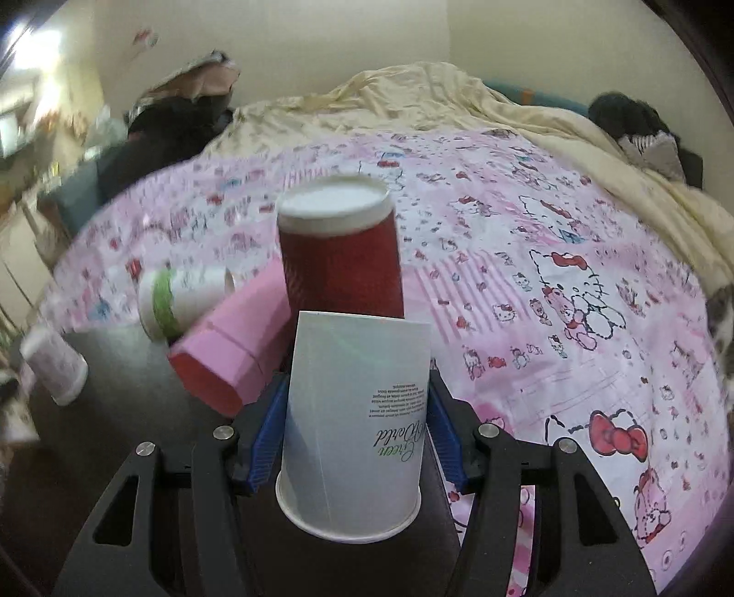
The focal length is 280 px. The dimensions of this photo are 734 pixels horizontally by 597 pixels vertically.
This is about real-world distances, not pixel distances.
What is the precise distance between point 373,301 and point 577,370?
0.173m

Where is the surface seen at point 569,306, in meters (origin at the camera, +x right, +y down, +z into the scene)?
(0.203, 0.002, 0.212)

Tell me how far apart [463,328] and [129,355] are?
1.066 ft

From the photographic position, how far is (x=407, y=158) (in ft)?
1.636

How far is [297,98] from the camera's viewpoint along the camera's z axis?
1139 mm

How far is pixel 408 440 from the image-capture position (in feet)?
0.306

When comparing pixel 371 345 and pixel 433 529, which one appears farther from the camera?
pixel 433 529

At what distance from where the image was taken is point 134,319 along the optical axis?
26.7cm

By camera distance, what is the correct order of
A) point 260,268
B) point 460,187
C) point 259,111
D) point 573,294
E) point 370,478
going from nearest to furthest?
point 370,478
point 573,294
point 260,268
point 460,187
point 259,111

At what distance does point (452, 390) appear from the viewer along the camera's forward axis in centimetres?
18.1

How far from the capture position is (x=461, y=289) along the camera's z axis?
241 millimetres

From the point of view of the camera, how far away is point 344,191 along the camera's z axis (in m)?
0.138

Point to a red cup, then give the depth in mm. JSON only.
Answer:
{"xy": [341, 251], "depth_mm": 125}

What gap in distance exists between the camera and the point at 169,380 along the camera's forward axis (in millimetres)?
203

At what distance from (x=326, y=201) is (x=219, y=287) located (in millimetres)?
139

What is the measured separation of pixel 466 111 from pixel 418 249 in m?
1.030

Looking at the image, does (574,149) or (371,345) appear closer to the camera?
(371,345)

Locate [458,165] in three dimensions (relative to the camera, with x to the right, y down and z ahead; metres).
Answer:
(0.197, -0.267, 0.470)
